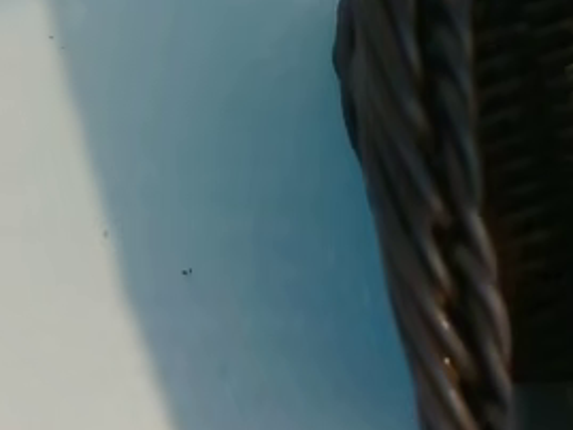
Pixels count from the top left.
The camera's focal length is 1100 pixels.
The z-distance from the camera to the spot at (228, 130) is 6.1 cm.
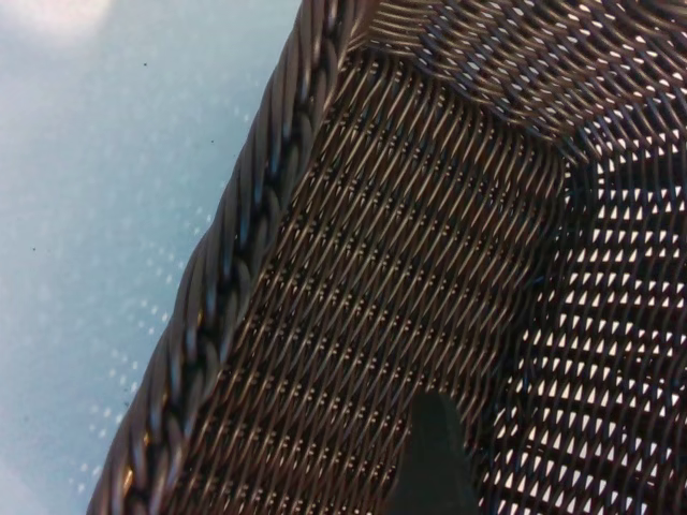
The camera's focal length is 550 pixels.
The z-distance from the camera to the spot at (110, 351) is 21.1 cm.
